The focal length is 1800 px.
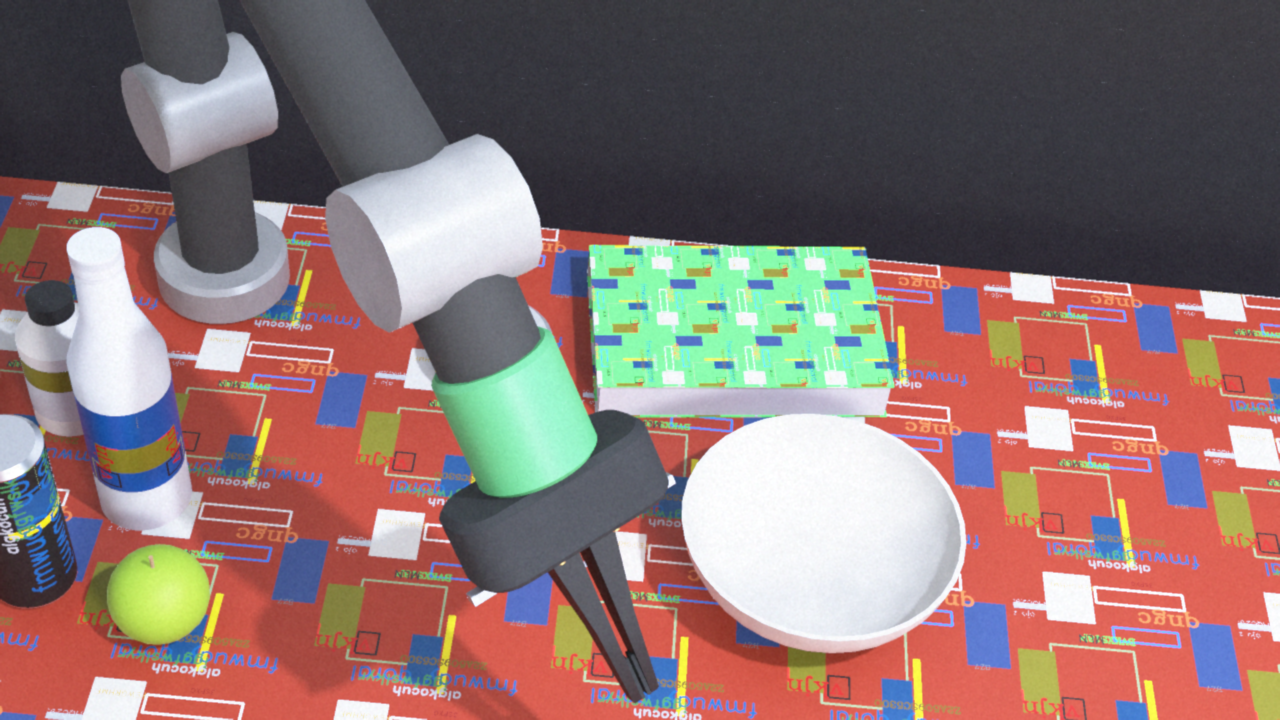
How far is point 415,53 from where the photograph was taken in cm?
154.2

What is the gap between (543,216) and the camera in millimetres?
1670

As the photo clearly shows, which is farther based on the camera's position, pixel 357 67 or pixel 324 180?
pixel 324 180

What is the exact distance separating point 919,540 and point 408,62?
0.643 metres

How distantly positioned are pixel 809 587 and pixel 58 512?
0.480m

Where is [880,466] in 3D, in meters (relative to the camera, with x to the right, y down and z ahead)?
(0.163, 0.072, 1.221)

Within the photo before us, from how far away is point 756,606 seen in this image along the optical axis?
1175 mm

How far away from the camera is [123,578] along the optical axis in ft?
3.610

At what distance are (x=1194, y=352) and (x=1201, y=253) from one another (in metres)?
0.307

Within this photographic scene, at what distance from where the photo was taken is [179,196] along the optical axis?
49.65 inches

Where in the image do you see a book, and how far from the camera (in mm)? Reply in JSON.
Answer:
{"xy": [736, 331], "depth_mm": 1307}

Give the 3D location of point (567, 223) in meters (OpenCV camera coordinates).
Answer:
(-0.067, -0.127, 1.674)

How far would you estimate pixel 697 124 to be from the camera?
1.578 metres

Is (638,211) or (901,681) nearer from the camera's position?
(901,681)

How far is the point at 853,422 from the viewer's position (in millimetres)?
1216

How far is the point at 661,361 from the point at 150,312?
38.0 centimetres

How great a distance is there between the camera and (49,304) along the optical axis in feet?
3.852
